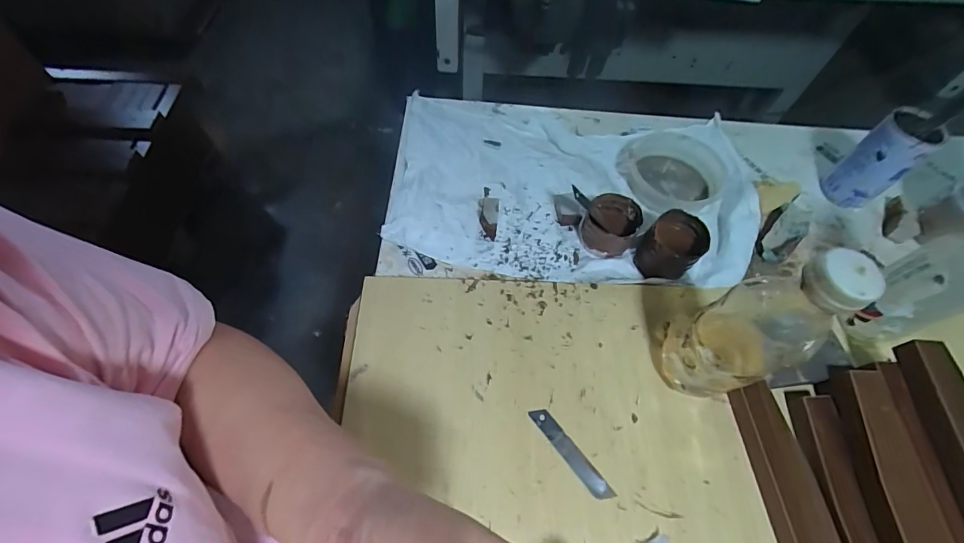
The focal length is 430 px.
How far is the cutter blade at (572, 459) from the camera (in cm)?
40.8
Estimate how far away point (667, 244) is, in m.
0.47
